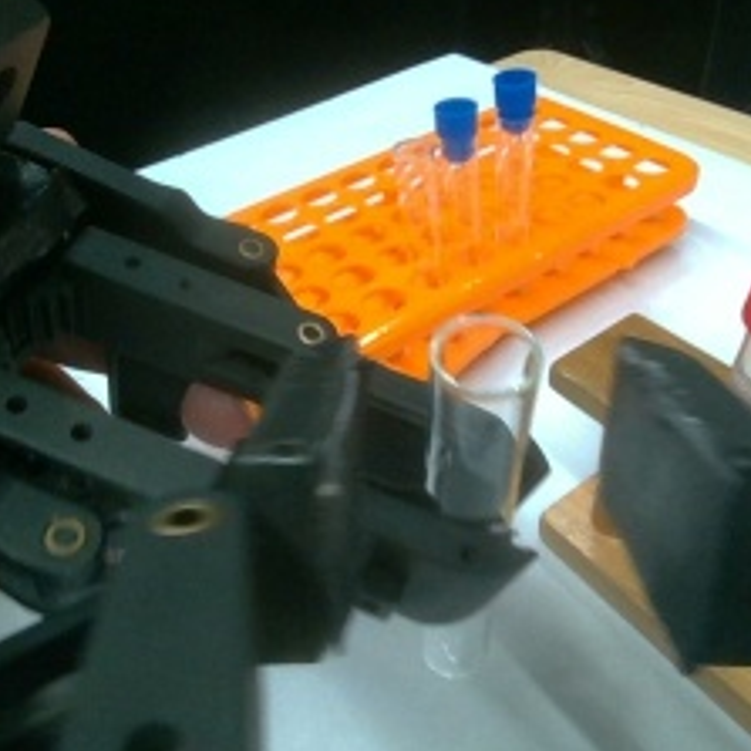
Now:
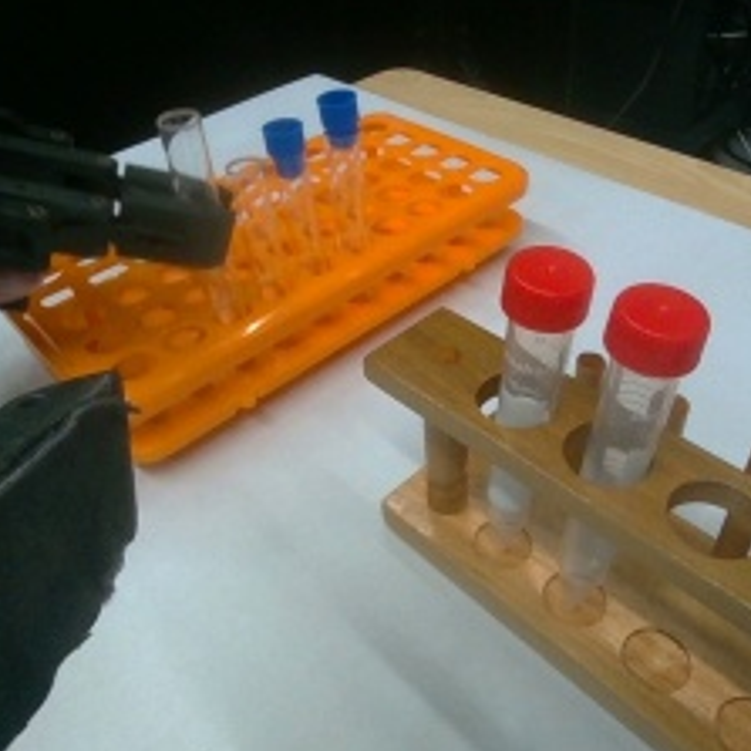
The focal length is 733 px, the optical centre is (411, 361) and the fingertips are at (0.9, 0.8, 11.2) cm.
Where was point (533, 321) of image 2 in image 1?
out of view
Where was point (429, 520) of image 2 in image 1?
[592, 541]
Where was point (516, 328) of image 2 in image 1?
out of view
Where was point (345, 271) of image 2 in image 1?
[502, 262]
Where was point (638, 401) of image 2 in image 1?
out of view
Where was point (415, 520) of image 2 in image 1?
[578, 539]
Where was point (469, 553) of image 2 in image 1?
[633, 584]
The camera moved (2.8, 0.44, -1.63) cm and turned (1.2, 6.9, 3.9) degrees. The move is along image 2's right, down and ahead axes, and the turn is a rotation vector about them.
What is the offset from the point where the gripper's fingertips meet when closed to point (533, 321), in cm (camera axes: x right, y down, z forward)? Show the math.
Match in image 1: out of view, so can't triangulate
Depth by eye ≈ 16.7 cm
Right of the camera = (x - centre x) · depth / focal length = (533 - 411) · 16.7 / 733 = 2.8 cm
Down from the camera = (y - centre y) · depth / focal length = (321 - 361) · 16.7 / 733 = -0.9 cm
From the fingertips = (right, down, depth) - fingertips = (2.8, -0.9, 16.7) - (0.9, 0.8, 11.2) = (1.9, -1.7, 5.5) cm
Is that point where the fingertips would close? no
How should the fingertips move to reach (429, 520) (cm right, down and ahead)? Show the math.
Match in image 1: (592, 541)
Lens distortion: small
Corrected for the turn = (592, 541) rotated by (-1.2, -6.9, -3.9) degrees = (513, 543)
Parallax in x = 513 - 429 = 84 px
Pixels from centre = 513 - 411 = 102 px
Depth = (focal length · move right - pixels from centre · move ahead) / parallax = (733 · 2.8 - 102 · (-1.63)) / 84 = (2052.4 - (-166.26)) / 84 = 2218.66 / 84 = 26.4 cm
Right of the camera = (x - centre x) · depth / focal length = (429 - 411) · 26.4 / 733 = 0.6 cm
Down from the camera = (y - centre y) · depth / focal length = (520 - 361) · 26.4 / 733 = 5.7 cm
From the fingertips = (right, down, depth) - fingertips = (0.6, 5.7, 26.4) - (0.9, 0.8, 11.2) = (-0.3, 4.9, 15.2) cm
Is that point where the fingertips would close? no
